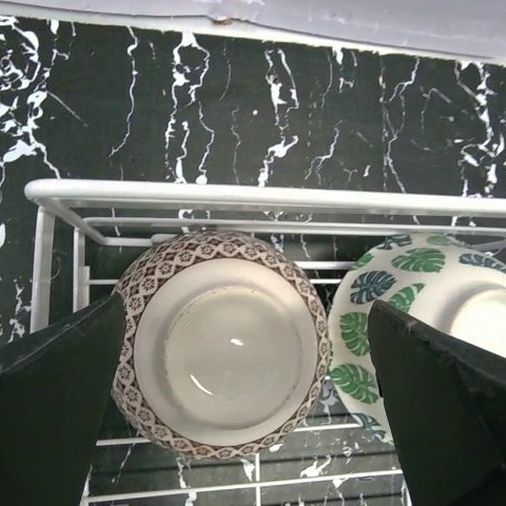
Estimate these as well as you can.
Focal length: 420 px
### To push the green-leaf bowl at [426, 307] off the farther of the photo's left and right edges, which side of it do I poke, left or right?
right

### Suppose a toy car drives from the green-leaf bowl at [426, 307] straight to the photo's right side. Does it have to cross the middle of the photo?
no

